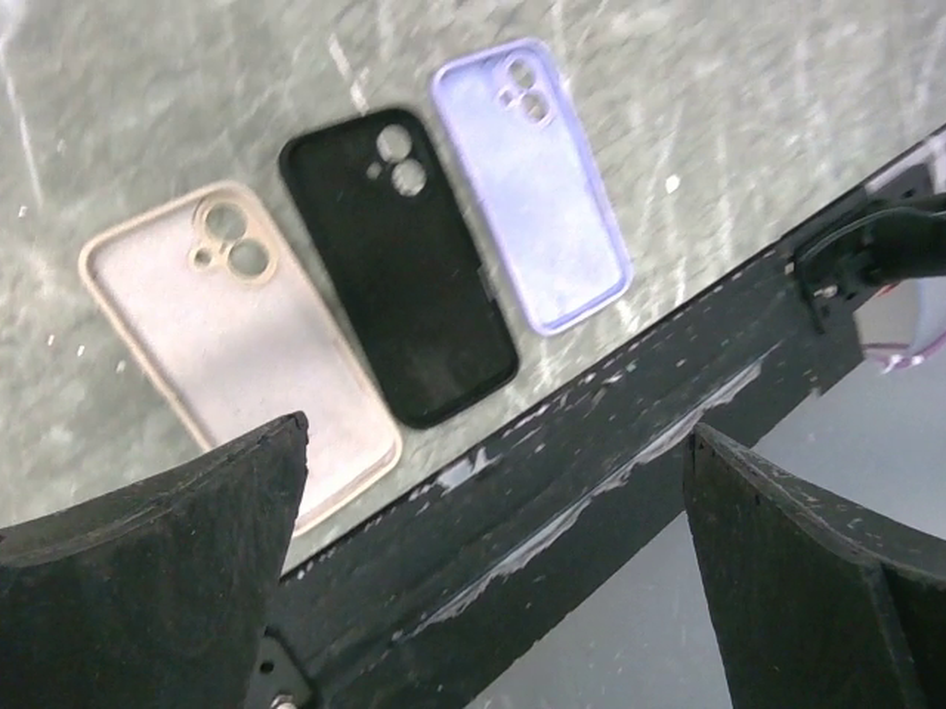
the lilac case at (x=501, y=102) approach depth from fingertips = 243 mm
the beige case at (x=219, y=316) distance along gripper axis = 109 mm
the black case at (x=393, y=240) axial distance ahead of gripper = 163 mm
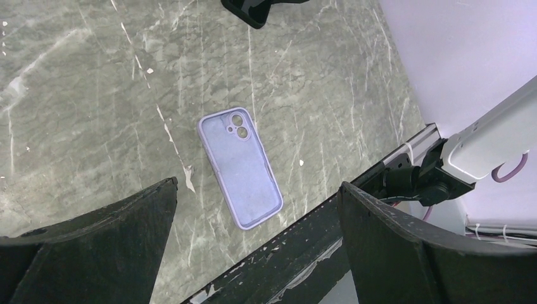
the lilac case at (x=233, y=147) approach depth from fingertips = 153 mm
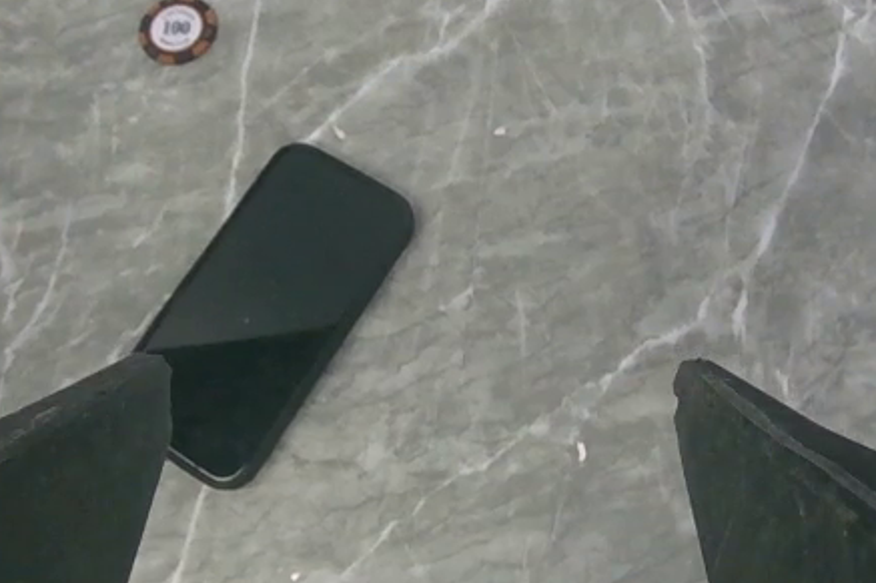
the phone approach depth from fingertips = 158 mm
